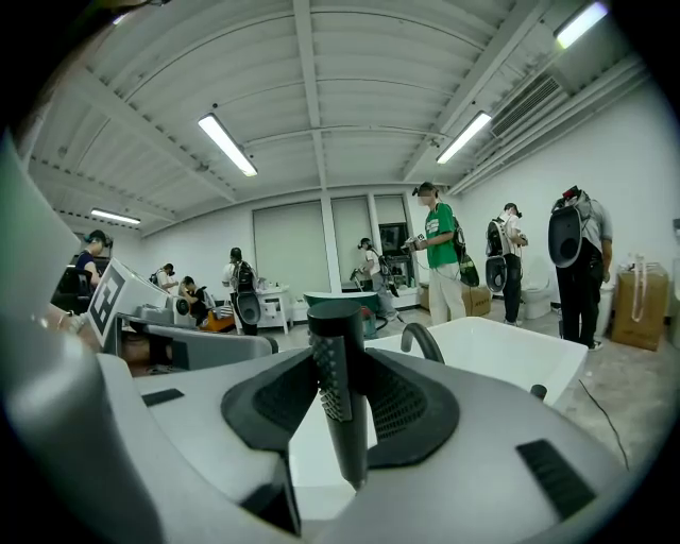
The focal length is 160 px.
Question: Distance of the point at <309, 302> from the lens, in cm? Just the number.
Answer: 258

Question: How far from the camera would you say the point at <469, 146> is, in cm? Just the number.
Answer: 199

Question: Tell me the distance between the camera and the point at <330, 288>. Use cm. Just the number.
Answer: 334

